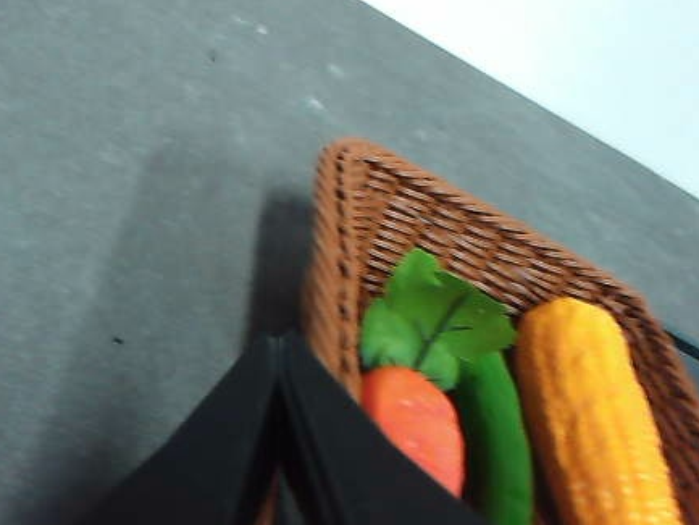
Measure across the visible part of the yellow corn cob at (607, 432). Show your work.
Real span ≈ 4.7 cm
Endpoints: (539, 455), (651, 418)
Span in the image = √((651 - 539)² + (455 - 418)²) = 118 px
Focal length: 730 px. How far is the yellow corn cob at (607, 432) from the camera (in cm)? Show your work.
Depth = focal length × real span / span in the image = 730 × 4.7 / 118 = 29.1 cm
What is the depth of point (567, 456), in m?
0.289
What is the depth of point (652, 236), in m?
0.674
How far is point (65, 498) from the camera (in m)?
0.215
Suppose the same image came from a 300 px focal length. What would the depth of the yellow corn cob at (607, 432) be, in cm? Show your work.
Depth = focal length × real span / span in the image = 300 × 4.7 / 118 = 11.9 cm
